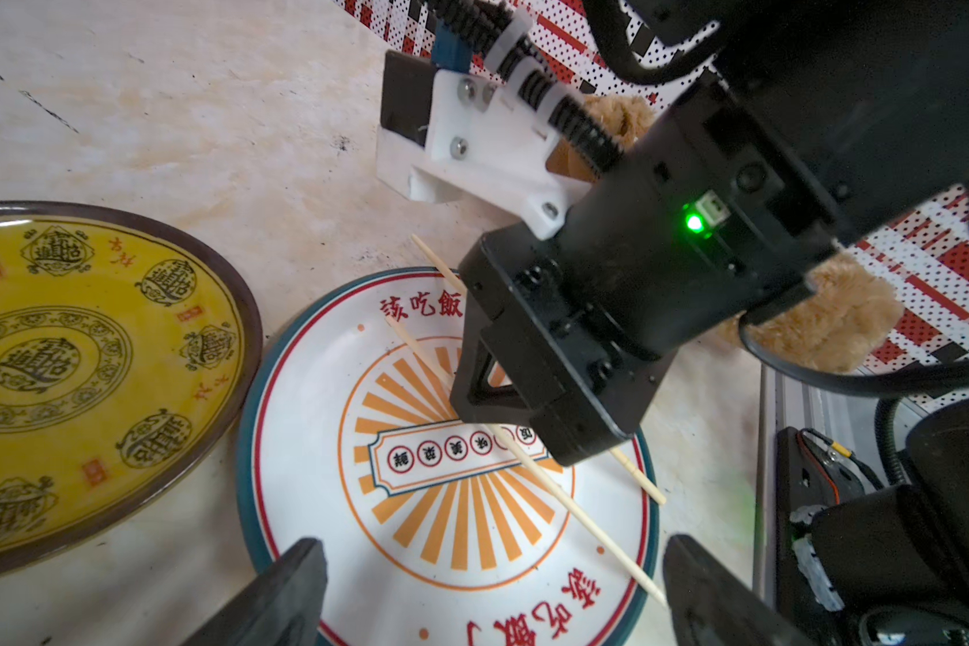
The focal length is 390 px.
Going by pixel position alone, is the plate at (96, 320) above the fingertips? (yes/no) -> Yes.
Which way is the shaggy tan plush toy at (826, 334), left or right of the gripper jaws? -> With respect to the fingers, the shaggy tan plush toy at (826, 334) is located on the right.
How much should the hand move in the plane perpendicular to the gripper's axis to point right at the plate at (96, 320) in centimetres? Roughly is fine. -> Along its own axes, the gripper should go toward the plate at (96, 320) by 17 cm to the left and 2 cm up.
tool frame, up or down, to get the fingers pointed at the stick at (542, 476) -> In the gripper's own frame, the vertical direction toward the stick at (542, 476) is down.
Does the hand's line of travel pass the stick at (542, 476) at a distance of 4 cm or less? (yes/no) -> No
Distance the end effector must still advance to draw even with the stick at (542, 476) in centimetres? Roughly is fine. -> Along the tool axis, the stick at (542, 476) sits beyond the tool tip by 9 cm.
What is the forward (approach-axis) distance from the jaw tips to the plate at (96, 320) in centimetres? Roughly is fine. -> The along-axis distance from the fingertips to the plate at (96, 320) works out to 9 cm.
